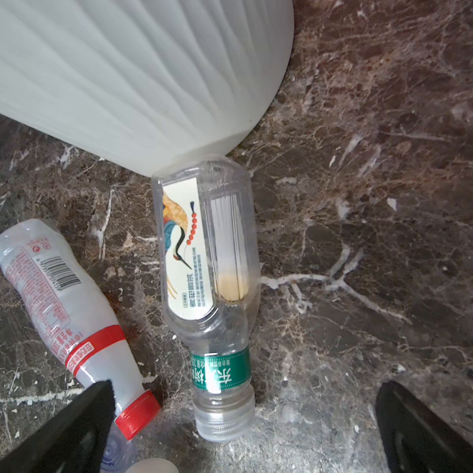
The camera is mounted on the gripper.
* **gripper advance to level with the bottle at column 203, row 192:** 8.9 cm
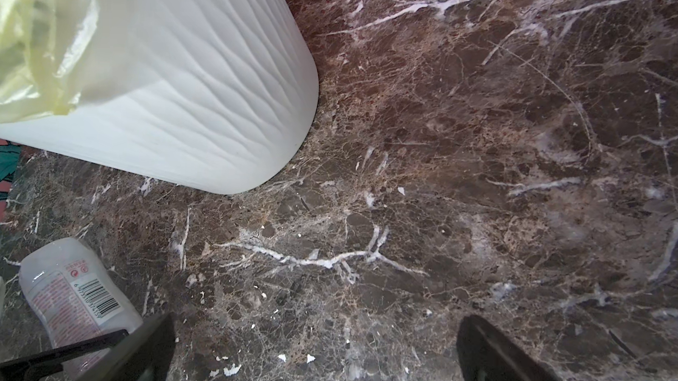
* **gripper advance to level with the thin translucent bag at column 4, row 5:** 4.9 cm
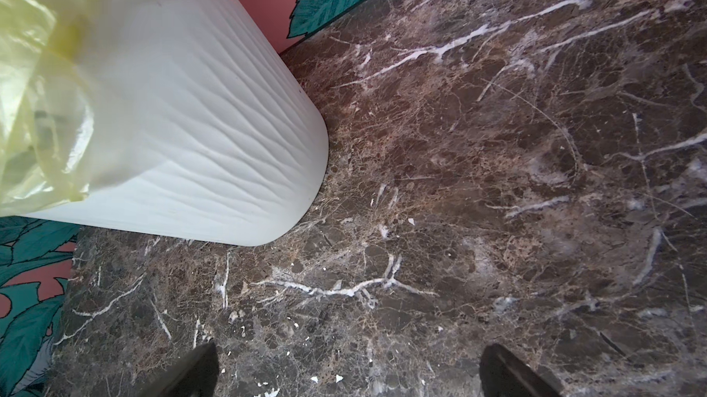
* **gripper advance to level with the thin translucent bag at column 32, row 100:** 5.5 cm
